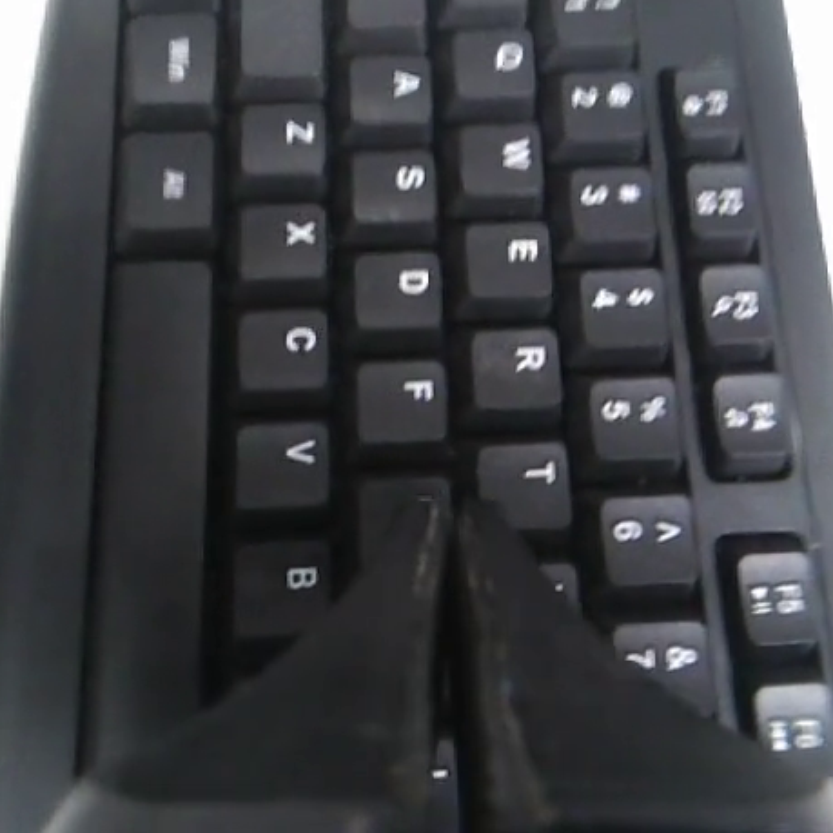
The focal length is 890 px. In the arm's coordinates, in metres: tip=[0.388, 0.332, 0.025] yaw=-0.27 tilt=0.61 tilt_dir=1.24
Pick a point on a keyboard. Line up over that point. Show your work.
Keyboard: at (376, 235)
Going straight down, the gripper lands at: (440, 610)
Gap right in the image ≈ -0.012 m
Gap up in the image ≈ 0.062 m
Image right, in the arm's axes = (cos(yaw), sin(yaw)) = (cos(-0.27), sin(-0.27)) = (0.964, -0.267)
Image up, in the arm's axes = (-sin(yaw), cos(yaw)) = (0.267, 0.964)
Move = gap right * image right + gap up * image up = -0.012 * (0.964, -0.267) + 0.062 * (0.267, 0.964) = (0.005, 0.063) m
Goal = tip + move = (0.388, 0.332) + (0.005, 0.063) = (0.393, 0.395) m
Length of the move = sqrt(0.005^2 + 0.063^2) = 0.063 m
Lined up to begin with (within 0.02 m)? 0.063 >= 0.02, so no
